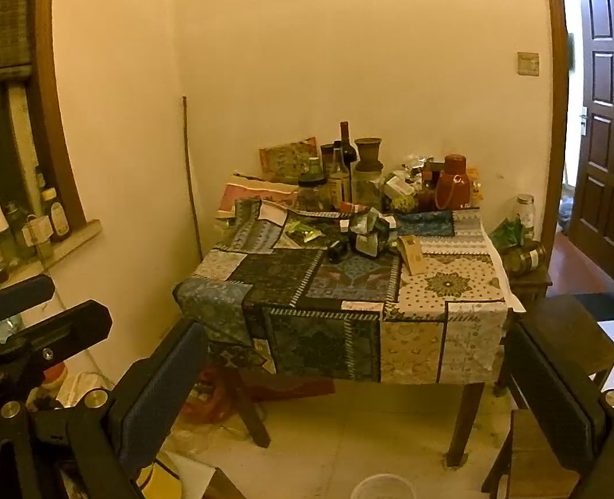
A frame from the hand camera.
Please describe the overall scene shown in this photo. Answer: The photo shows the corner of a room with plain, pale walls, where a table draped in a patterned patchwork cloth holds bottles, jars and assorted packets. A window with bottles on its sill is at the left, and a doorway is at the right beside some wooden stools. Dark gripper parts are visible at both sides of the foreground.
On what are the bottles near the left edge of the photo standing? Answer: On the window sill.
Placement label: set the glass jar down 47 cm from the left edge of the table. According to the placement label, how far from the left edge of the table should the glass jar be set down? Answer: The glass jar should be set down 47 cm from the left edge of the table.
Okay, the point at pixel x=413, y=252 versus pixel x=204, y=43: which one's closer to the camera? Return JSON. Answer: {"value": "point at pixel x=413, y=252"}
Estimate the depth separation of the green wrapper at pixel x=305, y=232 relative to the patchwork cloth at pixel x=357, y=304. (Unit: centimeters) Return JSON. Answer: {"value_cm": 28.8}
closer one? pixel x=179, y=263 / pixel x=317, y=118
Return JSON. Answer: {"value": "pixel x=317, y=118"}
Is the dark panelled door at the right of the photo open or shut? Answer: It is open.
